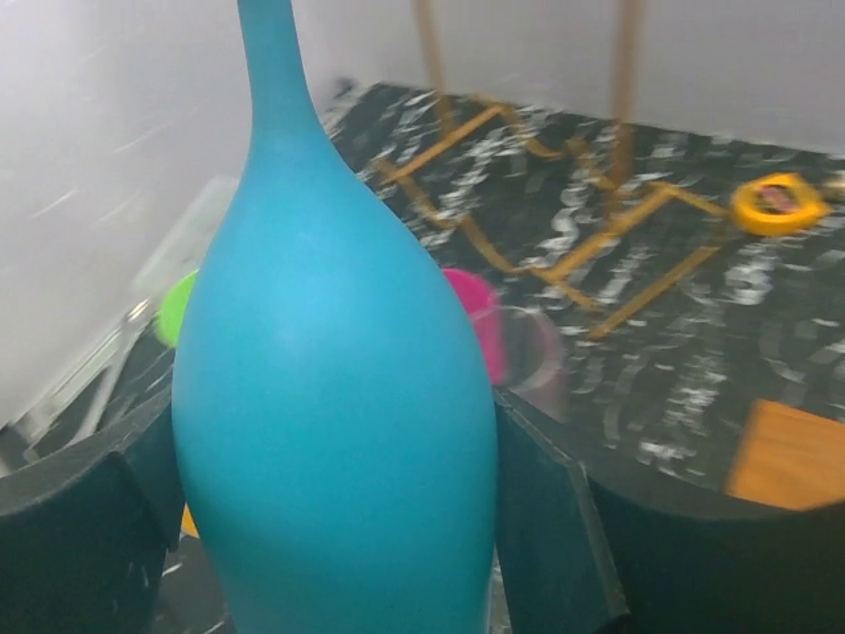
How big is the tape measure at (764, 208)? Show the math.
Actual size ≈ 8.2 cm
Opposite edges: (734, 219), (818, 191)
Apparent size = sqrt((818 - 734)^2 + (219 - 191)^2) = 89 px
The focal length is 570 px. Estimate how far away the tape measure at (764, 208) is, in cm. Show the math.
Distance from the camera = focal length * actual size / apparent size = 570 * 8.2 / 89 = 52.5 cm
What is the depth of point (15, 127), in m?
0.628
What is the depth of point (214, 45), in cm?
77.0
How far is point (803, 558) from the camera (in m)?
0.047
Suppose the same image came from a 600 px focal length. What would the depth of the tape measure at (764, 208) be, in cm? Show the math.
Distance from the camera = focal length * actual size / apparent size = 600 * 8.2 / 89 = 55.3 cm
